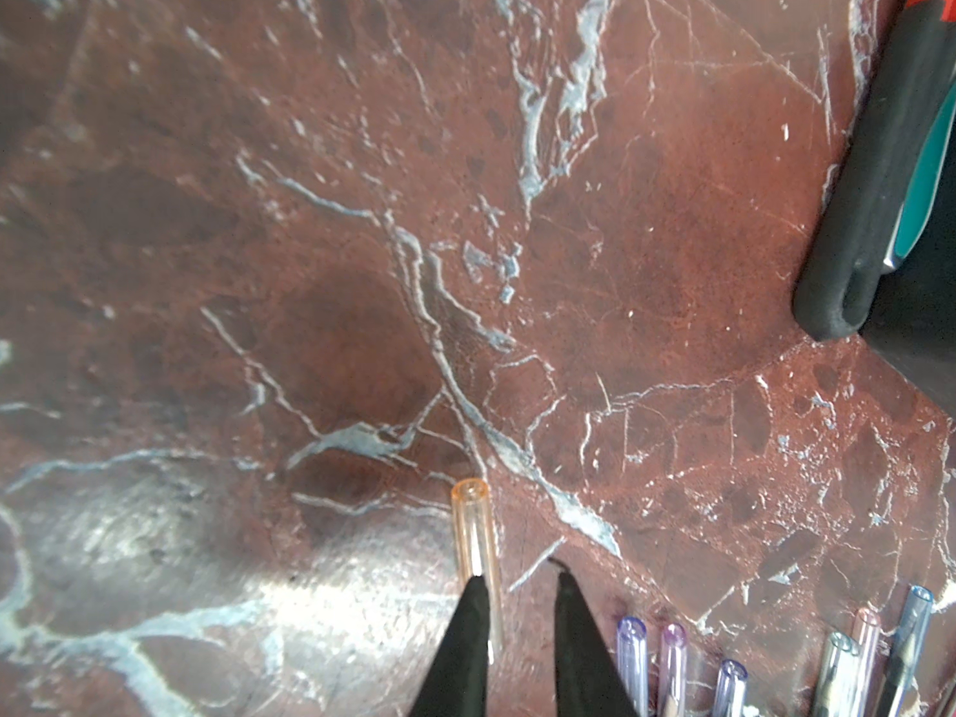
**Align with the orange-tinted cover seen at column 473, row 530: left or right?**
Left

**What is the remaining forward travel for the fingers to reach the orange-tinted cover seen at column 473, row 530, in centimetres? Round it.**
Approximately 2 cm

